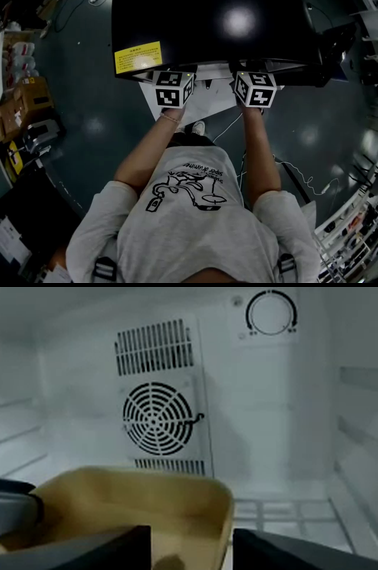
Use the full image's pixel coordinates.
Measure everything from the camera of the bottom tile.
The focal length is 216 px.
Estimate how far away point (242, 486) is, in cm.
23.1
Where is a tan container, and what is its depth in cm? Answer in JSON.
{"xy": [158, 524], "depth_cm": 14.8}
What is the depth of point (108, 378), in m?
0.24
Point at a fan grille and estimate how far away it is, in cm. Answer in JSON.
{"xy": [160, 415], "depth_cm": 22.0}
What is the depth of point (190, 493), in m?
0.15
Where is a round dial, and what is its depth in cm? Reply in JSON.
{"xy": [272, 315], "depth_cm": 17.6}
